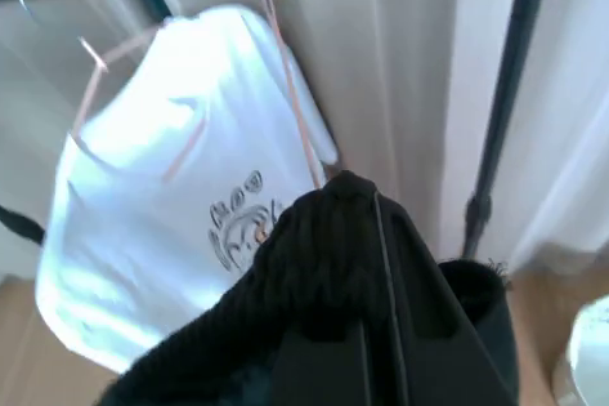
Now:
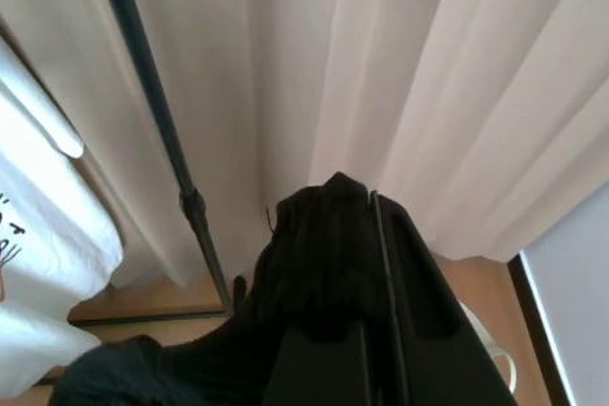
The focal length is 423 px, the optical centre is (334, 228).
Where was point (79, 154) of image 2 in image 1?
[333, 160]
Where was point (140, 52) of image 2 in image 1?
[517, 56]
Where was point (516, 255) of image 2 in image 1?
out of view
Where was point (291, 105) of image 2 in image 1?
[562, 97]
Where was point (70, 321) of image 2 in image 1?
hidden
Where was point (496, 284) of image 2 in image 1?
out of view
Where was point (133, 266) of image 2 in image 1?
hidden
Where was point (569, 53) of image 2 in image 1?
out of view
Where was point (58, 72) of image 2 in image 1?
[336, 86]
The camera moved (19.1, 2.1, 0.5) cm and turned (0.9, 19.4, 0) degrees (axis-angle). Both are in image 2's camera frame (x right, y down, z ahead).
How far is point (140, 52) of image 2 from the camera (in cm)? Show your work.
Same point in image 1: (517, 56)
Lens distortion: small
Without the rotation = (517, 56) rotated by (-0.9, -19.4, 0) degrees = (363, 77)
Disparity in x = 363 - 140 = 223 px
Pixels from centre = 363 - 334 = 29 px
Depth = (focal length * move right - pixels from centre * move ahead) / disparity = (423 * 19.1 - 29 * 0.5) / 223 = (8079.3 - 14.5) / 223 = 8064.8 / 223 = 36.2 cm
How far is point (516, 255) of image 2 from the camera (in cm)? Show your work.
Same point in image 1: out of view, so can't triangulate
Depth by eye ≈ 149.6 cm
